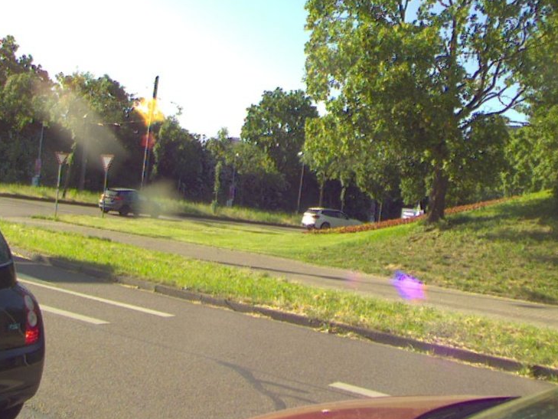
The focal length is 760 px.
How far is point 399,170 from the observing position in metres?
42.4

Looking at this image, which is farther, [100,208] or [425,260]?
[100,208]

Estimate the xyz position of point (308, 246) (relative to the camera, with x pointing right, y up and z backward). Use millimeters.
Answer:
(1027, -1243, -26757)

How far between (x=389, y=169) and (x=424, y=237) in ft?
59.8

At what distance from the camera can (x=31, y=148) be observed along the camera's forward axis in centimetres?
7465

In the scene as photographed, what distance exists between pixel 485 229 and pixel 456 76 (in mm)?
5232

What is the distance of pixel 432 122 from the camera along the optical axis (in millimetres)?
21996

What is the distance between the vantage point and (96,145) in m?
73.5

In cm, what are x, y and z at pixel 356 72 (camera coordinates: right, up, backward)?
(207, 356, -2062)

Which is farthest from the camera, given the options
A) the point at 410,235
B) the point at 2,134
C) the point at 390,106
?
the point at 2,134

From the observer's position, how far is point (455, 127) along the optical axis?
67.5 ft

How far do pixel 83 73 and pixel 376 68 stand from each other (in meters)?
27.9

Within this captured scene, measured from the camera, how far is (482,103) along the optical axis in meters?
25.3

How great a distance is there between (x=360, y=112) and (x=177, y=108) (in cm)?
4341

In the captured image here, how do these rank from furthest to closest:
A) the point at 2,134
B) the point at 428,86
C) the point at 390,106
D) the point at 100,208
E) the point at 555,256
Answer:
the point at 2,134 → the point at 100,208 → the point at 428,86 → the point at 390,106 → the point at 555,256

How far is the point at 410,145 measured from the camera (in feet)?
73.1

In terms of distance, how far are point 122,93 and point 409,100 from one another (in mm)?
58069

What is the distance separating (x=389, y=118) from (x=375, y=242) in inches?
182

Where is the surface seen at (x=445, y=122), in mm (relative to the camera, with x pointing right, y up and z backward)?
(4288, 2142, -19739)

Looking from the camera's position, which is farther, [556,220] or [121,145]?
[121,145]

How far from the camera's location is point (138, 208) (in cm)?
4184

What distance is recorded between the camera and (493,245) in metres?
21.1

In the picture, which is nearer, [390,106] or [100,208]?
[390,106]
